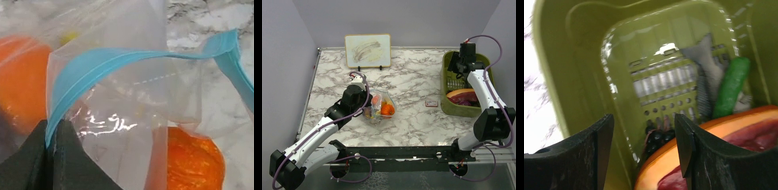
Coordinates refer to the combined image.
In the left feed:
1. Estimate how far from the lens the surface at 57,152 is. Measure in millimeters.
107 millimeters.
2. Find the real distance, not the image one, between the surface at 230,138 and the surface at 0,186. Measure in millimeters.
326 millimeters.
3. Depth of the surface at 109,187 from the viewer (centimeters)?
8.4 centimeters.
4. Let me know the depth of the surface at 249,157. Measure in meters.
0.388 meters.
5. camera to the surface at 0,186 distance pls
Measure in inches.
3.1 inches.
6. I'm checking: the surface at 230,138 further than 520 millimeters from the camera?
Nope.
